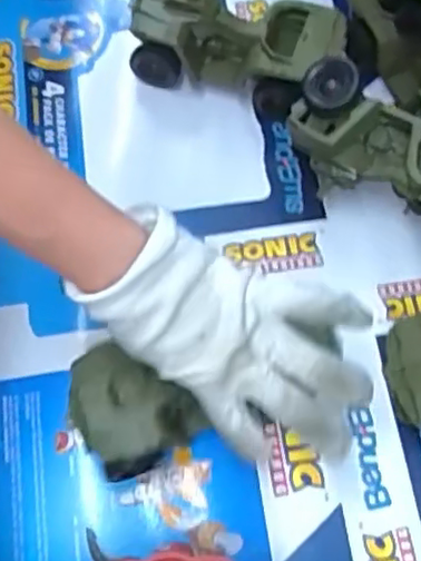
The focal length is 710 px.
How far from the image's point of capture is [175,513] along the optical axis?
0.49 m

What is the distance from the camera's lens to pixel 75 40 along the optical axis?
653mm

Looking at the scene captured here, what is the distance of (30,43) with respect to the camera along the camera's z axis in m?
0.65

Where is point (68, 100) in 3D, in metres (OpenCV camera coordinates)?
(-0.129, -0.163, 0.636)

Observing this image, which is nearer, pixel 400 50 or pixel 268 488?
pixel 268 488

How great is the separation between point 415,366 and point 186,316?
0.580ft

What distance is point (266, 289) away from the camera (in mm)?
413

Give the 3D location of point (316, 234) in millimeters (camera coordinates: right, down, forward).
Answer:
(87, -38, 581)

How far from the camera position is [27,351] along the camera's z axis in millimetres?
542

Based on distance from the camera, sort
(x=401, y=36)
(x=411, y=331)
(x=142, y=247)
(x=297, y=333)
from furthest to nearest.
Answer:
1. (x=401, y=36)
2. (x=411, y=331)
3. (x=297, y=333)
4. (x=142, y=247)

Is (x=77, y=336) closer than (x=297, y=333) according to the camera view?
No

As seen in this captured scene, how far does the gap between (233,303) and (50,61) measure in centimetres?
35.7

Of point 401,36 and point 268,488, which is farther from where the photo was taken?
point 401,36

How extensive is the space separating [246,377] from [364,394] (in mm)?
68

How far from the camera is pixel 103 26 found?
65.8 centimetres

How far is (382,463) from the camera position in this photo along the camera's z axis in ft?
1.67

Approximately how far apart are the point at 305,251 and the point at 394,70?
175 mm

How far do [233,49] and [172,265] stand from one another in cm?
28.9

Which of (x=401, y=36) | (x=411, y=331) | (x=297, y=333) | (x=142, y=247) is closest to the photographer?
(x=142, y=247)

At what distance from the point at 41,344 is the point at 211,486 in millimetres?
168

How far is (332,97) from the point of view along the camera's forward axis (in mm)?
537

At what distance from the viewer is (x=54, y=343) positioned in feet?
1.77

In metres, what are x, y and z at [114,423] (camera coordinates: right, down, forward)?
(-0.061, 0.091, 0.449)
